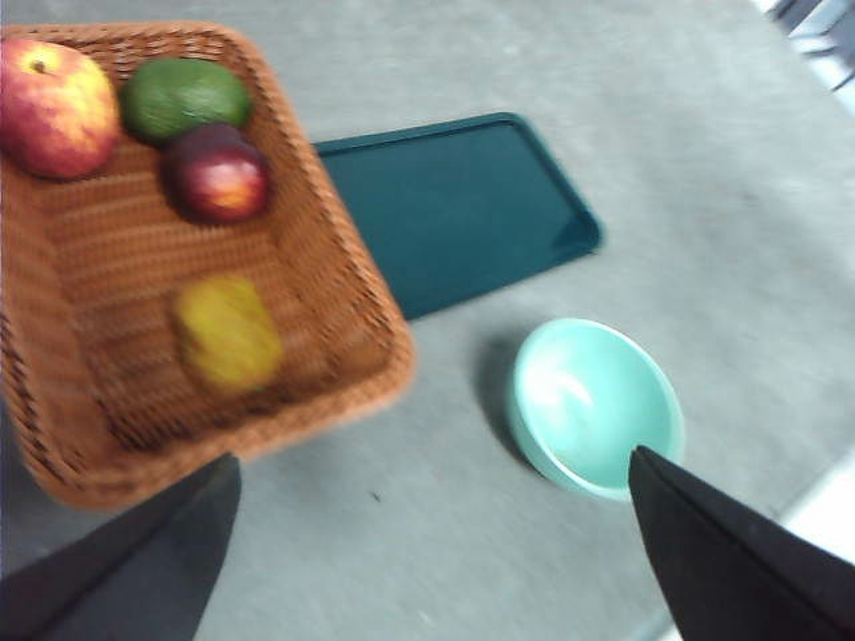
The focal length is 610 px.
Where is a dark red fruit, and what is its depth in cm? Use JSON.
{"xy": [217, 174], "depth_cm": 36.6}
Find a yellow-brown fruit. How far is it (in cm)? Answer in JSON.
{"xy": [227, 331], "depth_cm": 32.7}
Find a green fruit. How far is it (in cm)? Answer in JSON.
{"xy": [185, 98], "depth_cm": 38.6}
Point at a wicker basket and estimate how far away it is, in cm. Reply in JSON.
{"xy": [349, 287], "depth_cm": 37.7}
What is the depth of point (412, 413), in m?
0.407
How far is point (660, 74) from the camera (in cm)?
72.9
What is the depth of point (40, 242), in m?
0.355
